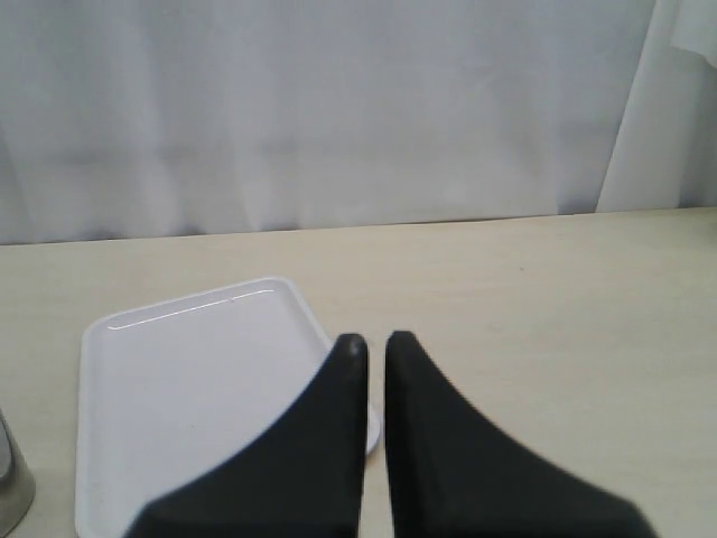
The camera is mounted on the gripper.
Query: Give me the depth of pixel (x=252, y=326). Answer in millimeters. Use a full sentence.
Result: From the lens, pixel (x=252, y=326) is about 540 mm away.
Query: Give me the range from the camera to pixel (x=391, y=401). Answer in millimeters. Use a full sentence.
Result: Pixel (x=391, y=401) has a depth from the camera of 99 mm.
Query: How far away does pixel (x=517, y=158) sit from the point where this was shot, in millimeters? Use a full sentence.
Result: The distance between the lens and pixel (x=517, y=158) is 705 mm.
